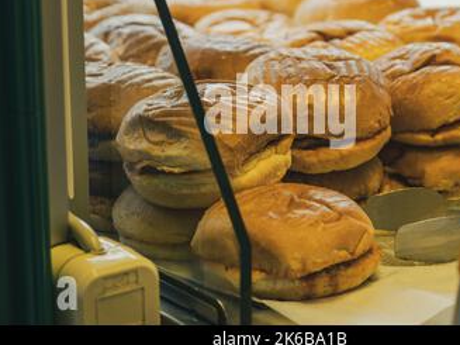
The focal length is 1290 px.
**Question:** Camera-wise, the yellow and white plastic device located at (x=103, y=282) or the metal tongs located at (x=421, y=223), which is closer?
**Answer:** The yellow and white plastic device is closest.

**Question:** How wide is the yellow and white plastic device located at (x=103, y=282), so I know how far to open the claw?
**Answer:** Maybe 0.069 m.

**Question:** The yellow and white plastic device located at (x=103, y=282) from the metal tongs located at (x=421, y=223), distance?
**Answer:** Straight line: 0.220 m.

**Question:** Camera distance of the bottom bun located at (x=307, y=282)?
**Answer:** I'd say 0.746 m.

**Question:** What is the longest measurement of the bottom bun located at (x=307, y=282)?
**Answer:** Maybe 0.096 m.

